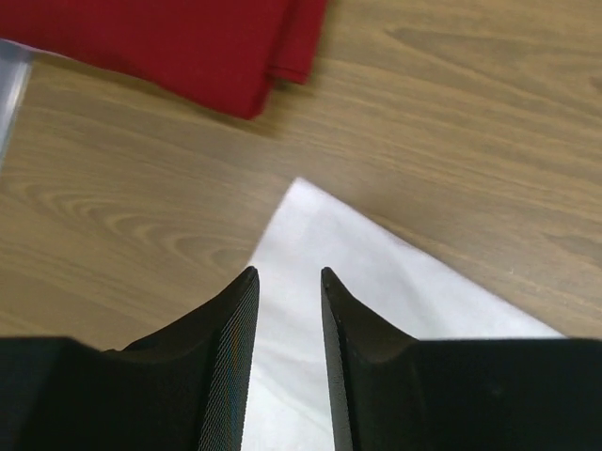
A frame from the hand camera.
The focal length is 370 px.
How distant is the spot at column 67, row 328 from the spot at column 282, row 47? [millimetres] About 233 millimetres
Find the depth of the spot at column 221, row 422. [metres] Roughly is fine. About 0.08 metres
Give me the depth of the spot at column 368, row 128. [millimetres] About 227 millimetres
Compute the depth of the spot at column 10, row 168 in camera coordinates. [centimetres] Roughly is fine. About 26 centimetres
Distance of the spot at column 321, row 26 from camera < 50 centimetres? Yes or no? Yes
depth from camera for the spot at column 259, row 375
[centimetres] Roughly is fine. About 24 centimetres
